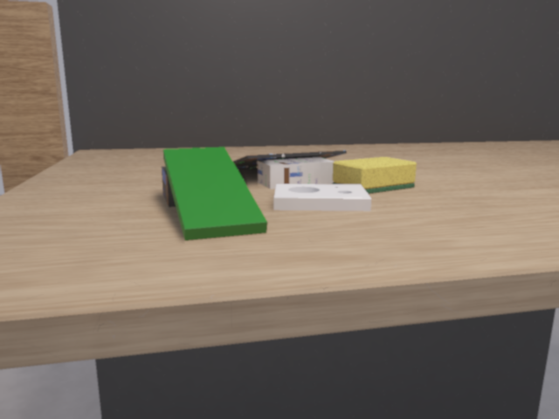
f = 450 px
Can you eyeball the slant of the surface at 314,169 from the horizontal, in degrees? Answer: 90
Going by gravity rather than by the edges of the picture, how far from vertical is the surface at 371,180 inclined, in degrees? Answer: 0
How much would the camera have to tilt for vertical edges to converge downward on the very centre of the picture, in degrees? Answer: 76
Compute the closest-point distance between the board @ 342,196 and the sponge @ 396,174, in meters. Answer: 0.005
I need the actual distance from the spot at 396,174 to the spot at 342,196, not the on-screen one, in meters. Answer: 0.117
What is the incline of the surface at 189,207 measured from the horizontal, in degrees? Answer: 15
